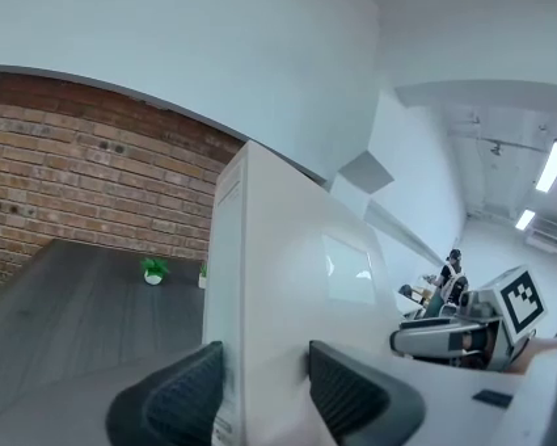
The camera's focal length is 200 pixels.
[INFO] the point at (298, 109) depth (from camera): 0.971 m.
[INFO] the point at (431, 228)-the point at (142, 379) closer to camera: The point at (142, 379).
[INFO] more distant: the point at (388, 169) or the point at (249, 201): The point at (388, 169).
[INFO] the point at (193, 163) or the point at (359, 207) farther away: The point at (359, 207).
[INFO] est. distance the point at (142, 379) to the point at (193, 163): 0.977 m.
